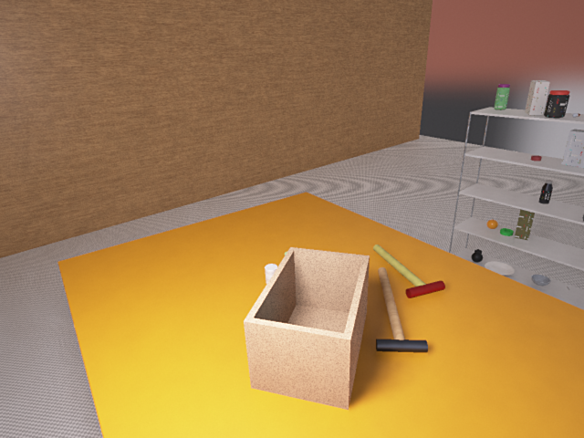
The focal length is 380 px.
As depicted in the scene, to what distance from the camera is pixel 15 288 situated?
2.339 meters

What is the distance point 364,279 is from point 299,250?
19.3 cm

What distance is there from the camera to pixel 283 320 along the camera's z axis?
91.0cm

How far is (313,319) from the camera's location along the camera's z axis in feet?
3.140

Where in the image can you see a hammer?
(396, 325)

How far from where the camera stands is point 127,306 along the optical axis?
104.5cm

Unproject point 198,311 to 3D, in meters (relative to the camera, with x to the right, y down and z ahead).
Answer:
(-0.251, 0.249, 1.011)

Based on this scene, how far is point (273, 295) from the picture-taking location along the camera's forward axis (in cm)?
81.9

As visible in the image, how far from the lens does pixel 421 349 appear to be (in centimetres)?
83.2

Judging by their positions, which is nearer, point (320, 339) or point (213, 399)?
point (320, 339)

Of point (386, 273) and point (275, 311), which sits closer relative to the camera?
point (275, 311)

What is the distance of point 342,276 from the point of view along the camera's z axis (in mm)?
938

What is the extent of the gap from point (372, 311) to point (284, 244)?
462 mm

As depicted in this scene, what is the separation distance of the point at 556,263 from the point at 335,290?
2099mm

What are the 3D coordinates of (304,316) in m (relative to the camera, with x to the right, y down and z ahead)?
(0.032, 0.251, 0.972)

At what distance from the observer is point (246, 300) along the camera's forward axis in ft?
3.436

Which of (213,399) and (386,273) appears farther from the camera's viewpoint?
(386,273)
